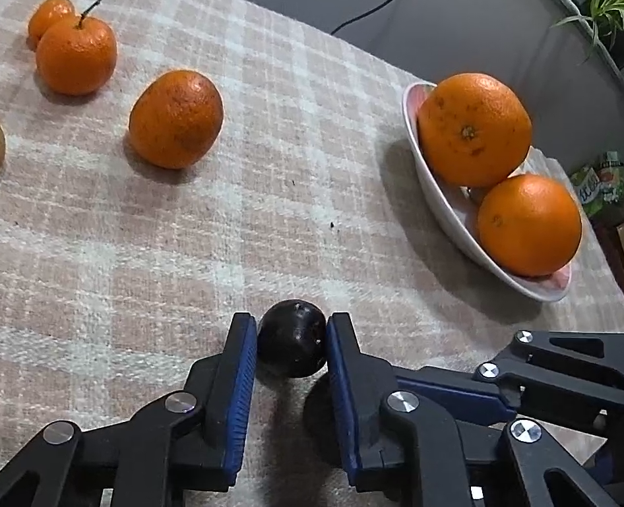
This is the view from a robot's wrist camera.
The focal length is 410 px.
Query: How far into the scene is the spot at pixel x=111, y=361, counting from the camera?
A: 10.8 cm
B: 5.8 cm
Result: A
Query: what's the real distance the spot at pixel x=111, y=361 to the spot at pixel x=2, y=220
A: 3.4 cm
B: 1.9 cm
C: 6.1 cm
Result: C
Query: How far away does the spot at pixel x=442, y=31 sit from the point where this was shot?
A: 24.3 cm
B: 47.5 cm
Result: B
